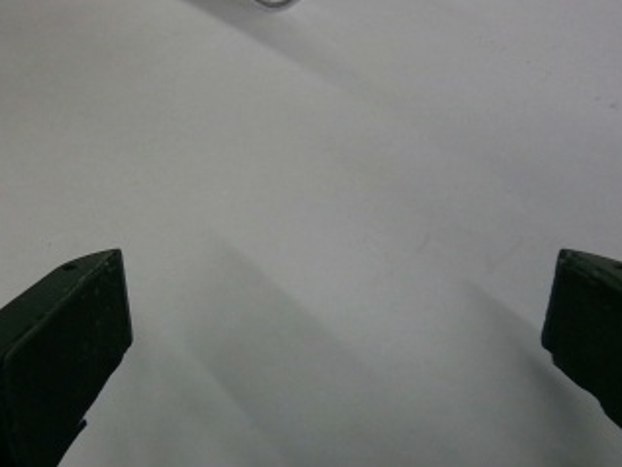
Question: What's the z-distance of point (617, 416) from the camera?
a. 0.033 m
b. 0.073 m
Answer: b.

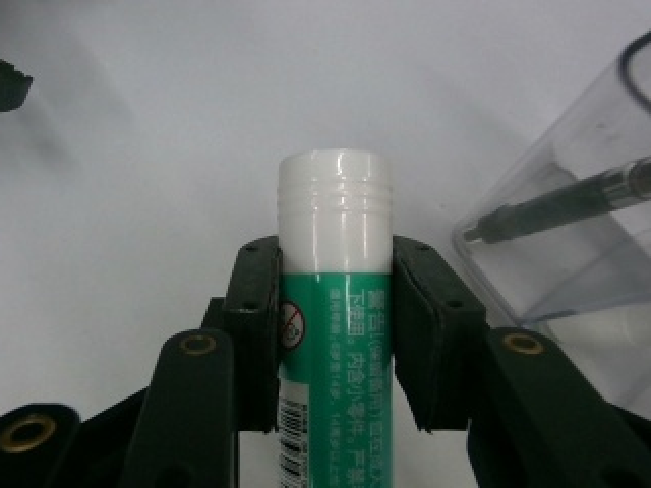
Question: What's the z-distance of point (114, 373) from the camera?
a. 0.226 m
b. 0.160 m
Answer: b.

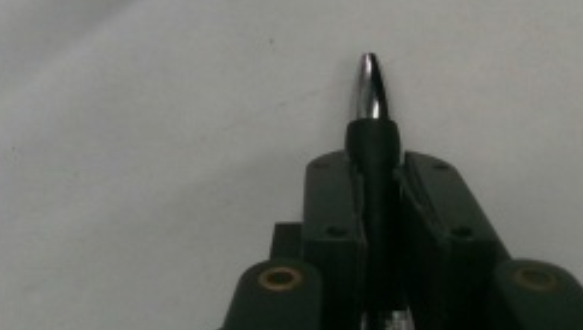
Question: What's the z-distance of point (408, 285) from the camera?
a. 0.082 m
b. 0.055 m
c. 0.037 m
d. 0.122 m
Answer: a.

